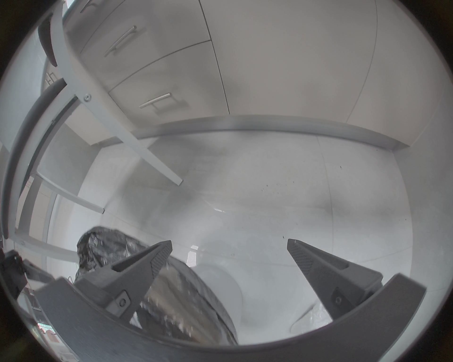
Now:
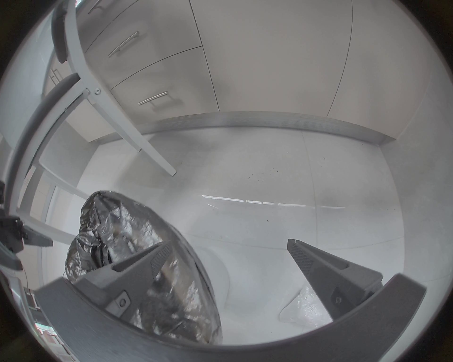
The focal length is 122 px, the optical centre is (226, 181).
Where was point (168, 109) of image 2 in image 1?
[172, 112]
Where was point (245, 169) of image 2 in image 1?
[258, 179]
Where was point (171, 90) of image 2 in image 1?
[175, 91]
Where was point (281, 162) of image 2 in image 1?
[297, 171]
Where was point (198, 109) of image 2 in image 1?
[205, 112]
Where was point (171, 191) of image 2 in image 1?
[178, 202]
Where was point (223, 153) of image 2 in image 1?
[233, 160]
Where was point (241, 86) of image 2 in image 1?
[255, 87]
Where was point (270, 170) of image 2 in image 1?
[285, 180]
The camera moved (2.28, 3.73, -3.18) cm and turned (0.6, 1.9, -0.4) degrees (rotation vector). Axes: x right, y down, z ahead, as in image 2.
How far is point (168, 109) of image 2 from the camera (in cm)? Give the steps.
Match in image 1: (172, 112)
Lens distortion: too large to triangulate
Depth ≈ 41.2 cm
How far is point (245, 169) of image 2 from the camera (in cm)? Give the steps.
Match in image 1: (258, 179)
Lens distortion: small
Without the rotation = (258, 179) rotated by (-0.6, -1.9, 0.4) degrees = (254, 180)
Disparity in y = 180 − 169 = 11 px
Pixels from centre = 180 − 181 = -1 px
Depth = (focal length × move down − pixels from centre × move ahead) / disparity = (122 × 3.73 − (-1) × (-3.18)) / 11 = (455.06 − 3.18) / 11 = 451.88 / 11 = 41.1 cm
